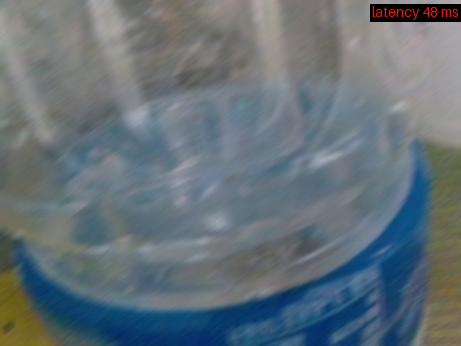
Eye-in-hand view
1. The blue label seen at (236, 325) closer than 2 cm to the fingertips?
No
